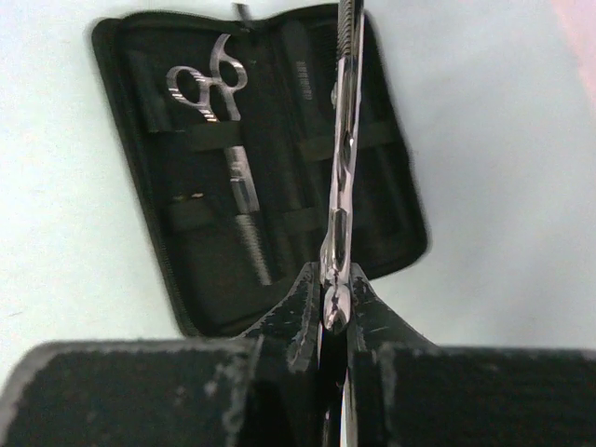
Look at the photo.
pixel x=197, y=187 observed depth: 279mm.
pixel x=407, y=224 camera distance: 328mm.
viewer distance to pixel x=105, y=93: 270mm.
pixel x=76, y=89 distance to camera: 264mm.
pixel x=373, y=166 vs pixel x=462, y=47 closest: Pixel x=373, y=166.
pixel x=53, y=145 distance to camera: 256mm.
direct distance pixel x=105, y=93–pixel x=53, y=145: 46mm.
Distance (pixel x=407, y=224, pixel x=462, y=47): 229mm.
